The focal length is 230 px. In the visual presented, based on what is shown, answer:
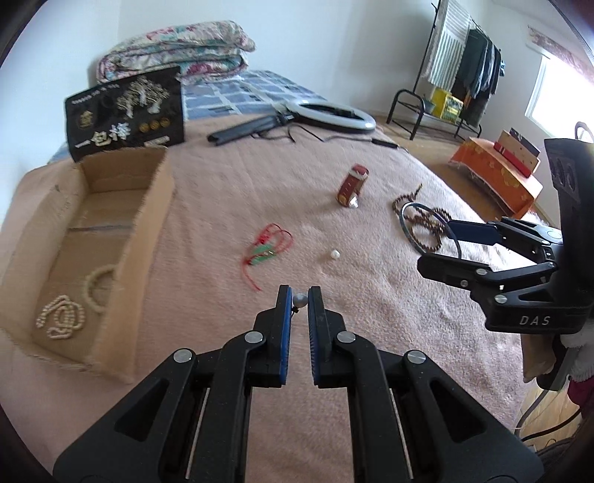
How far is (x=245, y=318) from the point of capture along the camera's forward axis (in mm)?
179

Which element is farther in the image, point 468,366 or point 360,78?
point 360,78

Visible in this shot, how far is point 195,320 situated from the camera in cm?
16.9

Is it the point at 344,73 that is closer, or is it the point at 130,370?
the point at 130,370

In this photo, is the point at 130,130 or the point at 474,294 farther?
the point at 130,130

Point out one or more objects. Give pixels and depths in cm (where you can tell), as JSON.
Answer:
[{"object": "clothes rack", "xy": [463, 67]}, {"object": "bead bracelet", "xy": [97, 276]}, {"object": "ring light", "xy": [330, 115]}, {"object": "red string charm", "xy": [268, 247]}, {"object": "small pearl earring", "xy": [299, 298]}, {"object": "cardboard box", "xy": [149, 223], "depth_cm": 18.1}]

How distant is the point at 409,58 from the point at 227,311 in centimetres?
243.5

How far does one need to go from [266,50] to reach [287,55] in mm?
158

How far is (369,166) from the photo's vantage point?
0.40 metres

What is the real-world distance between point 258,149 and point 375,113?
6.549 feet

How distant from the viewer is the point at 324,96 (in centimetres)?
161.6

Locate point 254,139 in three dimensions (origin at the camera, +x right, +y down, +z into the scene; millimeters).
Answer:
(-83, -180, 404)

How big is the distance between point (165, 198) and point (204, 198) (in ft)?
0.17

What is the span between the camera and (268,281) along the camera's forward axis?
0.21m

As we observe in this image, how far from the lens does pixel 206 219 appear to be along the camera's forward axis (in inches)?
9.74

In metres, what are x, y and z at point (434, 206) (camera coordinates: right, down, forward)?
(0.239, -0.050, 0.350)

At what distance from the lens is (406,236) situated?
0.28m

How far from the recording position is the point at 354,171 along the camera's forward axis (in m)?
0.27
